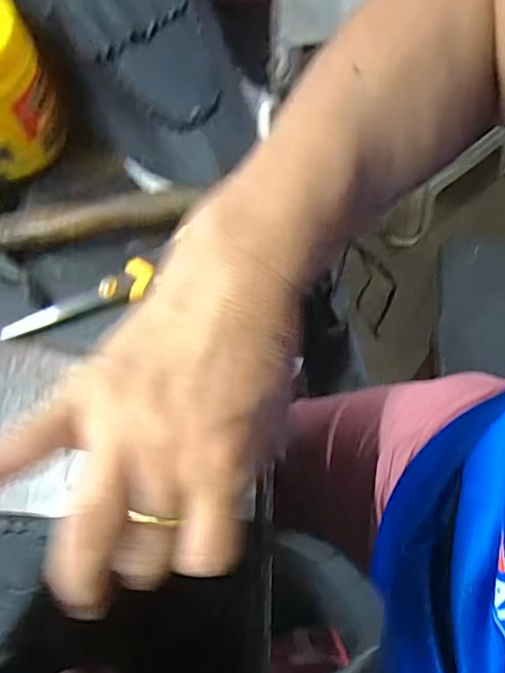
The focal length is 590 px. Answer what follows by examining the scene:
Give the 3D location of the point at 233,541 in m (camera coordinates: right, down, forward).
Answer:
(-0.007, 0.081, 0.220)

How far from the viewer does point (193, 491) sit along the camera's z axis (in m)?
0.213

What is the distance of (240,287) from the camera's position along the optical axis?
0.794 feet

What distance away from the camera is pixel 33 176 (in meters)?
0.508

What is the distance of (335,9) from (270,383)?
3.200 feet

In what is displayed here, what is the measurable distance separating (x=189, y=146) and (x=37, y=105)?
10.3 centimetres

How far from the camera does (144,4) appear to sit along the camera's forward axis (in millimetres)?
477

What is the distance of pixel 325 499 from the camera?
0.489 meters

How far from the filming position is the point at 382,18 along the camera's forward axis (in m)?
0.283

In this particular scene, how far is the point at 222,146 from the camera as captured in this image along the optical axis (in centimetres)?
47.6

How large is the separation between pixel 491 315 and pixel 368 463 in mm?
268

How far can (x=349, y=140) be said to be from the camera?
270mm

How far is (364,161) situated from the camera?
0.900 feet

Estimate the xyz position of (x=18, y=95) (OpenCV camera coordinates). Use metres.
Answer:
(-0.147, -0.149, 0.469)

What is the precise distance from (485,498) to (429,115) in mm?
180

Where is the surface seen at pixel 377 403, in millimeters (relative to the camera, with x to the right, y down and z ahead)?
(120, 68, 541)
